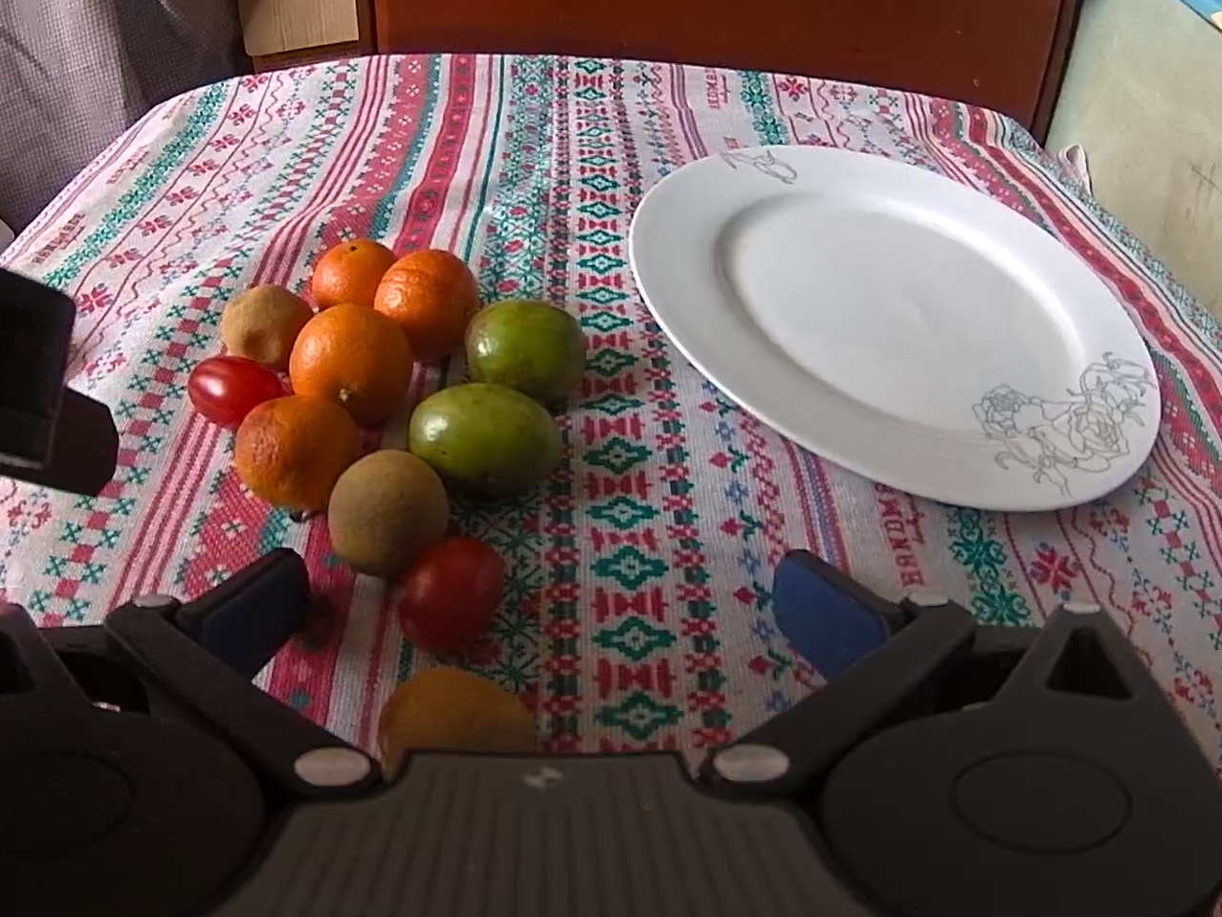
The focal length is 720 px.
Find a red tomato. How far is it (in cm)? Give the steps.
Location: (452, 591)
Edges: (408, 573), (492, 615)
Span in the image = sqrt((492 - 408)^2 + (615 - 573)^2) = 94 px
Actual span: about 1.9 cm
Distance from the camera = focal length * actual span / span in the image = 720 * 1.9 / 94 = 14.6 cm
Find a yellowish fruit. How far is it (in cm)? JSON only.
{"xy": [456, 711], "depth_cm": 11.3}
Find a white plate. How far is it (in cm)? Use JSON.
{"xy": [872, 305], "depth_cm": 22.5}
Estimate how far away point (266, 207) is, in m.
0.282
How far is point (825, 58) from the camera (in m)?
0.366
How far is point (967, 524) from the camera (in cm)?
16.1
